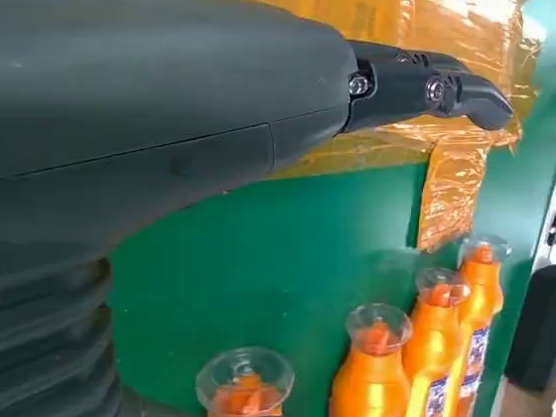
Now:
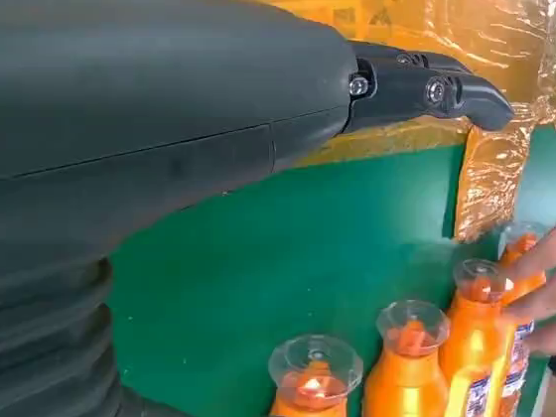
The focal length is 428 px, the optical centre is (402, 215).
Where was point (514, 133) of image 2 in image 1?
[473, 153]
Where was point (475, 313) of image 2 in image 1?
[435, 316]
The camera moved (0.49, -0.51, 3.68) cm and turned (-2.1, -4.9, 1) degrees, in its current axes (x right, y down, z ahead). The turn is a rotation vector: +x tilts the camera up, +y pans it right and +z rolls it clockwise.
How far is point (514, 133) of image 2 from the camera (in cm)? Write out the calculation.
In image 1: (473, 153)
Lens distortion: small
Without the rotation = (473, 153) rotated by (2.1, 4.9, -1) degrees = (511, 134)
Disparity in x = 511 - 514 = -3 px, too small to triangulate
Depth by eye ≈ 43.6 cm
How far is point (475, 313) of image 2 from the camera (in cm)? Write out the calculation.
In image 1: (435, 316)
Lens distortion: small
Without the rotation = (435, 316) rotated by (2.1, 4.9, -1) degrees = (473, 300)
Disparity in y = 300 - 313 = -13 px
Pixels from centre = 300 - 215 = 85 px
Depth = (focal length * move down - pixels from centre * move ahead) / disparity = (428 * (-0.51) - 85 * 3.68) / (-13) = (-218.28 - 312.8) / (-13) = -531.08 / (-13) = 40.9 cm
